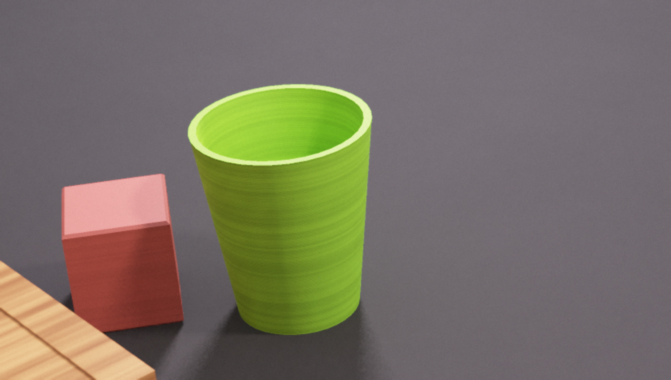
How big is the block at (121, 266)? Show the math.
True span ~ 6.2 cm
Edge pixels: (109, 181), (130, 329)
Span in the image = sqrt((130 - 109)**2 + (329 - 181)**2) = 149 px
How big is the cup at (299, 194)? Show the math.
True span ~ 10.0 cm
Edge pixels: (268, 87), (337, 324)
Span in the image = sqrt((337 - 268)**2 + (324 - 87)**2) = 247 px
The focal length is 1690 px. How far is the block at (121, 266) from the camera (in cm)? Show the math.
Distance from the camera = focal length * true span / span in the image = 1690 * 6.2 / 149 = 70.3 cm
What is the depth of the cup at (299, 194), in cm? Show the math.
Distance from the camera = focal length * true span / span in the image = 1690 * 10.0 / 247 = 68.4 cm
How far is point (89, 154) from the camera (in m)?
0.836
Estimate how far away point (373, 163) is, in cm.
80.2
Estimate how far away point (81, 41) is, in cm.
96.9
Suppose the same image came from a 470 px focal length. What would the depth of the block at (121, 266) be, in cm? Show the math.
Distance from the camera = focal length * true span / span in the image = 470 * 6.2 / 149 = 19.6 cm
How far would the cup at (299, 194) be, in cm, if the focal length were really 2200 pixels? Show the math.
Distance from the camera = focal length * true span / span in the image = 2200 * 10.0 / 247 = 89.1 cm
